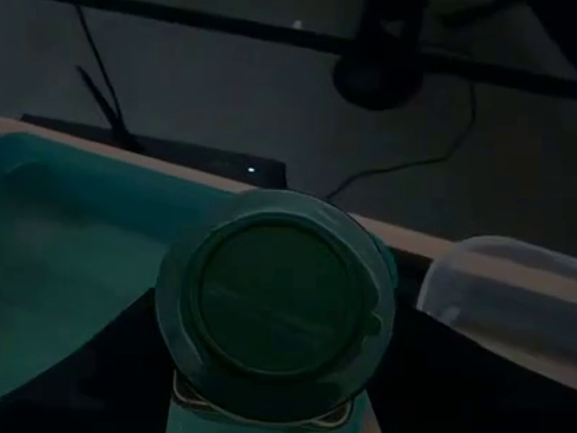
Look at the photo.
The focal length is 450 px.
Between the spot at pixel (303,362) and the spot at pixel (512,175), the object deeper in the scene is the spot at pixel (512,175).
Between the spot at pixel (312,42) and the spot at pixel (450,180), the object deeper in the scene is the spot at pixel (312,42).
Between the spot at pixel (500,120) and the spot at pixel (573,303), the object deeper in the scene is the spot at pixel (500,120).
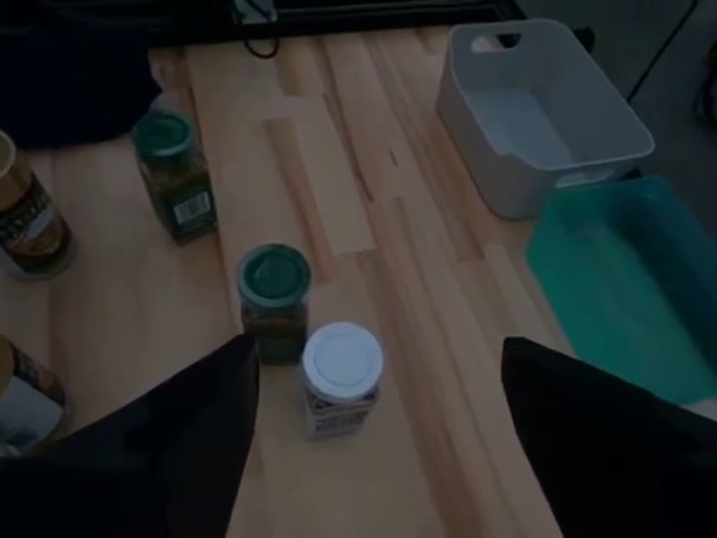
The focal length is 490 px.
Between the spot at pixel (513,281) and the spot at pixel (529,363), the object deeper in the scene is the spot at pixel (513,281).
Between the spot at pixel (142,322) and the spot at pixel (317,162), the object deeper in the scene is the spot at pixel (317,162).
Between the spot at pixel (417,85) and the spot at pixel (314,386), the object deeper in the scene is the spot at pixel (417,85).
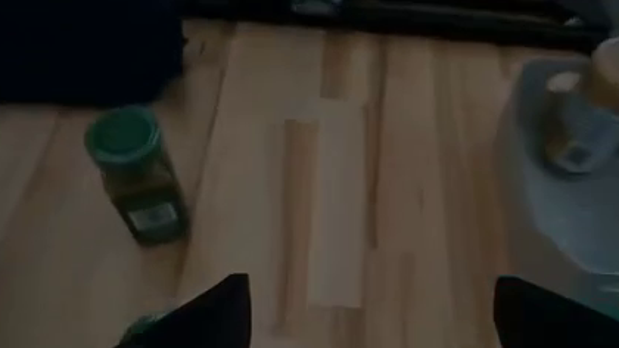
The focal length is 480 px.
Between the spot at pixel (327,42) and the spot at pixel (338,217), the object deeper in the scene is the spot at pixel (327,42).
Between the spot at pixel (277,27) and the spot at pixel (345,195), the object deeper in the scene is the spot at pixel (277,27).
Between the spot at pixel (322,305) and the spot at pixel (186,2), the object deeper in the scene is the spot at pixel (186,2).
